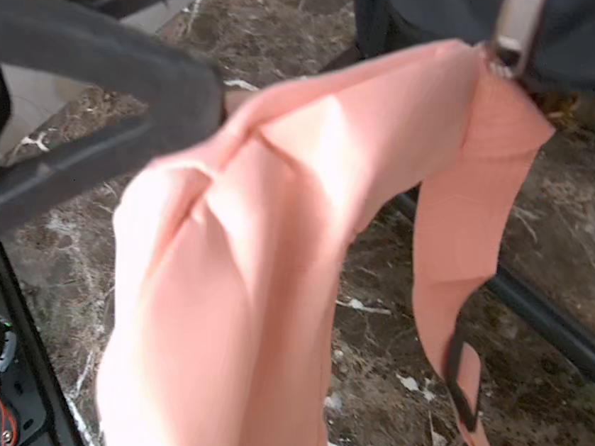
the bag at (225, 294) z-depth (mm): 87
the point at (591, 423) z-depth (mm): 308
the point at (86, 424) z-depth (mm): 343
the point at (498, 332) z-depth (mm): 344
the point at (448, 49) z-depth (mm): 133
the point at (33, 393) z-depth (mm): 352
